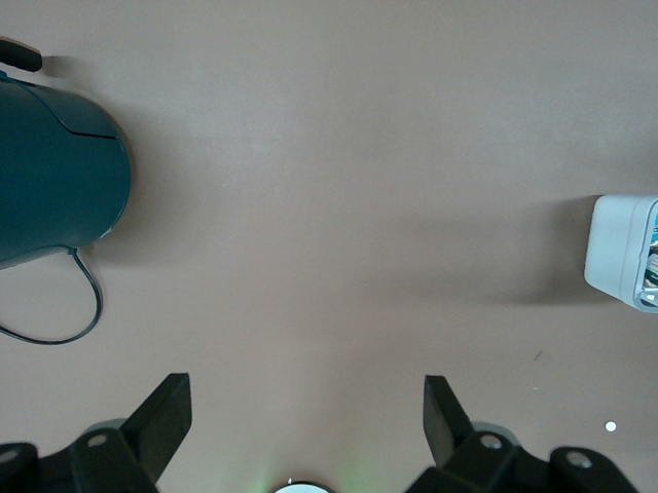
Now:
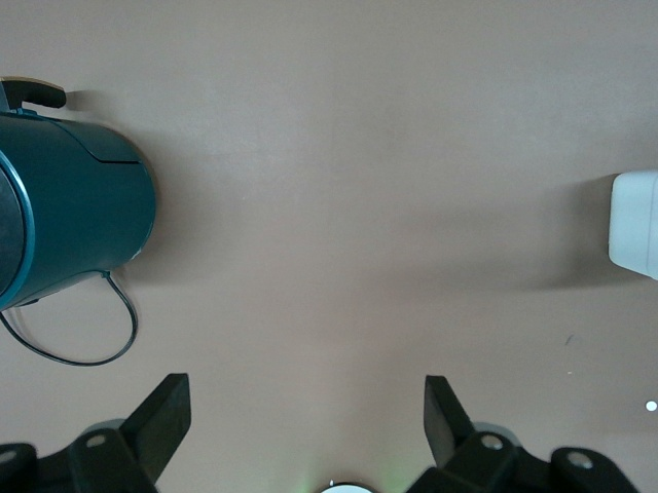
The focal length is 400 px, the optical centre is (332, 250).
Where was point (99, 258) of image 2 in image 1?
[66, 233]
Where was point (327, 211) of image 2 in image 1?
[308, 206]
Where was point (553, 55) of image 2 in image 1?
[548, 70]
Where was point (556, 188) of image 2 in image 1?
[539, 204]
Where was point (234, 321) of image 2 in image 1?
[204, 311]
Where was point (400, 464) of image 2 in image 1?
[360, 467]
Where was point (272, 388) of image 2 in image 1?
[237, 382]
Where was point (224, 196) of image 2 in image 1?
[203, 181]
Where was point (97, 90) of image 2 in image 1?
[76, 57]
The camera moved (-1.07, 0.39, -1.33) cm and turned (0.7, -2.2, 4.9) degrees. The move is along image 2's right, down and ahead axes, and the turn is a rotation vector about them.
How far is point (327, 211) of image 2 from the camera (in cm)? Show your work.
Match in image 1: (308, 206)
Lens distortion: small
With the camera's turn undone = (308, 206) rotated by (-0.7, 2.2, -4.9) degrees = (320, 213)
Disparity in x = 320 - 327 = -7 px, too small to triangulate
Estimated depth ≈ 61.6 cm
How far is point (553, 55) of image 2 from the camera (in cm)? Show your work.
Match in image 1: (548, 70)
Lens distortion: small
With the camera's turn undone = (548, 70) rotated by (-0.7, 2.2, -4.9) degrees = (551, 53)
Disparity in x = 551 - 553 = -2 px, too small to triangulate
Estimated depth ≈ 56.4 cm
